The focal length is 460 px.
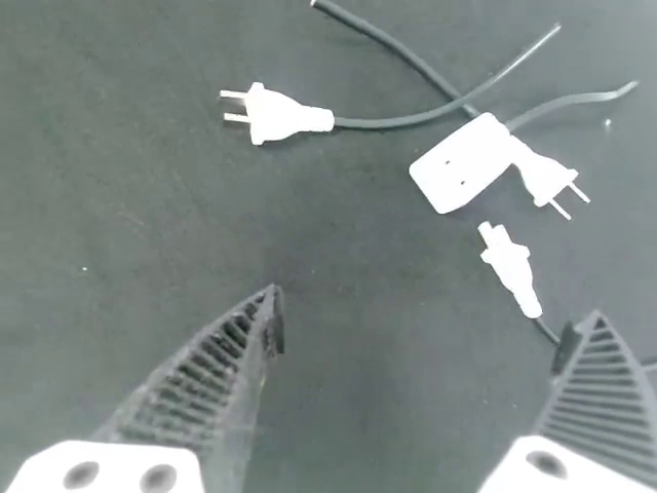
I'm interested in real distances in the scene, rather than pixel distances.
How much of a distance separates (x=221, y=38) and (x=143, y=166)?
7.0 centimetres

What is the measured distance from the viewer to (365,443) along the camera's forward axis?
0.656ft

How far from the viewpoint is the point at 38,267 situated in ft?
0.570

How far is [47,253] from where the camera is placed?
0.577 feet

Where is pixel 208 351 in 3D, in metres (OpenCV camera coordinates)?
(-0.026, 0.025, 0.105)

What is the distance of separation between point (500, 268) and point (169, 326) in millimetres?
156

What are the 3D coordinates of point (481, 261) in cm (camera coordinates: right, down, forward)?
(7.8, 1.1, 22.9)

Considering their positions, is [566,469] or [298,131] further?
[298,131]

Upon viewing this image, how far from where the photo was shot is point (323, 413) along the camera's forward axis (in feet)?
0.646

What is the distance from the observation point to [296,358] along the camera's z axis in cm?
19.7

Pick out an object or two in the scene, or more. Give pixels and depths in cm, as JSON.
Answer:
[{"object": "white two-prong plug", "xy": [276, 112], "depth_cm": 20.9}, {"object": "white outlet block", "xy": [463, 163], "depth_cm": 22.8}]

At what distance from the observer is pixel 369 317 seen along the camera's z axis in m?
0.209

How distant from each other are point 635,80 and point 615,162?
0.059 metres

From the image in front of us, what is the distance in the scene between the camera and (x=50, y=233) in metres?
0.177

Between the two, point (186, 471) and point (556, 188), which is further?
point (556, 188)

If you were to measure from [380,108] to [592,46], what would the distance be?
0.478 feet

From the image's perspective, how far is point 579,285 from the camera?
0.794ft
